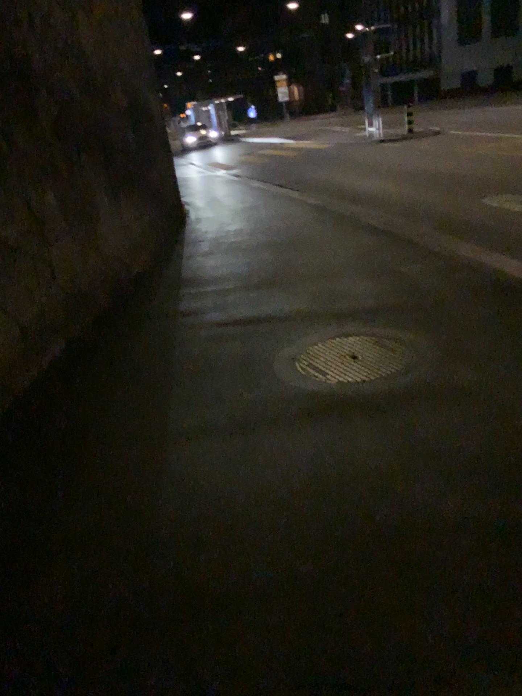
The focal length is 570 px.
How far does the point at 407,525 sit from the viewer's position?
2.05m

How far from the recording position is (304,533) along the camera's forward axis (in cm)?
208

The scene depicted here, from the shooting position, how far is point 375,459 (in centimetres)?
246

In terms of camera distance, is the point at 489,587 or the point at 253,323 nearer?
the point at 489,587

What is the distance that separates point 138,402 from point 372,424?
4.39ft

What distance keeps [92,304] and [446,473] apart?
3.37 metres

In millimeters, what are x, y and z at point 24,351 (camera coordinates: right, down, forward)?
(-1515, 66, 3668)

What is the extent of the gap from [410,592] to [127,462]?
1.43 meters

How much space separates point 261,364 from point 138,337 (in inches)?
45.6

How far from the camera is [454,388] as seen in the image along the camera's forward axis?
2.99m

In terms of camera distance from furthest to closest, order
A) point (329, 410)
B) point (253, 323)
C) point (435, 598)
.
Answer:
point (253, 323) → point (329, 410) → point (435, 598)

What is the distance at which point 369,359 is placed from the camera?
3465 mm

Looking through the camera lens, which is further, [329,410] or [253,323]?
[253,323]

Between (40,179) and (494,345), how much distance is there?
131 inches

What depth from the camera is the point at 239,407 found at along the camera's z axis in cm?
306

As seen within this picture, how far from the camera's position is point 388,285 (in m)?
4.75

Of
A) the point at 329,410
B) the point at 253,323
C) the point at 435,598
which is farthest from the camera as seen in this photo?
the point at 253,323

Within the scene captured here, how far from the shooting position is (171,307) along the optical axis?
484cm

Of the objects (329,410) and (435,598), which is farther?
(329,410)

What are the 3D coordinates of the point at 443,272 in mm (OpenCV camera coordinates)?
(1592, -595, 4945)

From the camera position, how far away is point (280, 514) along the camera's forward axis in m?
2.19

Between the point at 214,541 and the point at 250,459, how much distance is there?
0.53m

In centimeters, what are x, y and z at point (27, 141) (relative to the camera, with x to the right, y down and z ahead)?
(-163, -140, 400)
